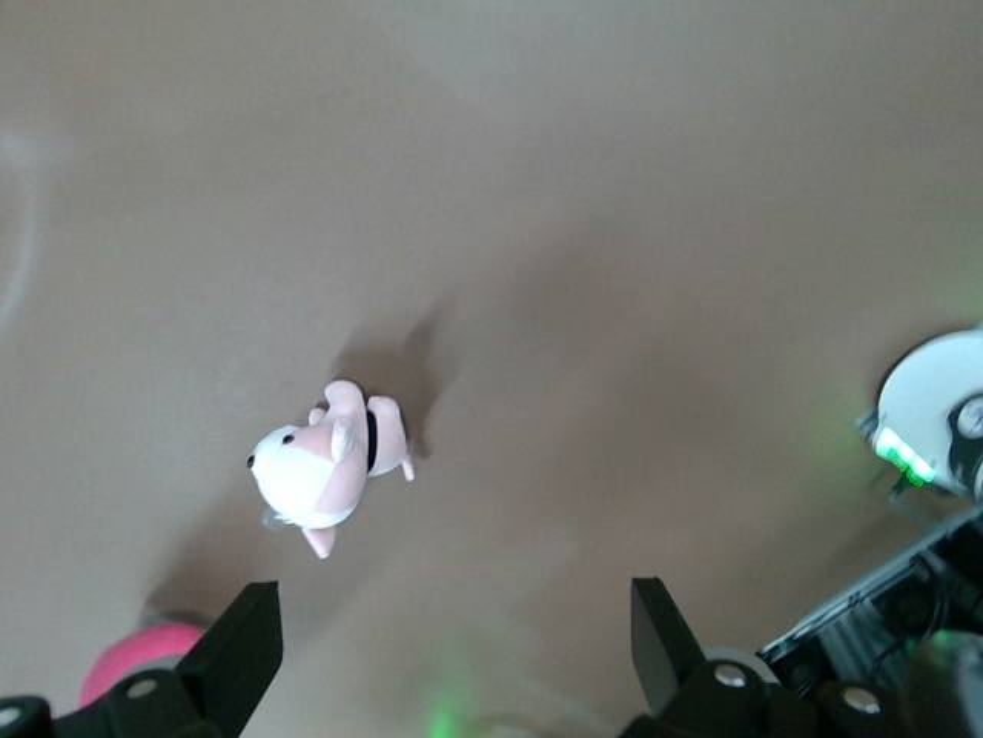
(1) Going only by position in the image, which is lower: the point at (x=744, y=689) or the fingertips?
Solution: the point at (x=744, y=689)
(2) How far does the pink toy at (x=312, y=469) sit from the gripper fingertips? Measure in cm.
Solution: 44.0
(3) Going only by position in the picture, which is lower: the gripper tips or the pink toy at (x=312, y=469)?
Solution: the gripper tips
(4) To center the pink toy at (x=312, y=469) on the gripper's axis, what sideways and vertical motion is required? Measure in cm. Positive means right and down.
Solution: -16.1, 8.1
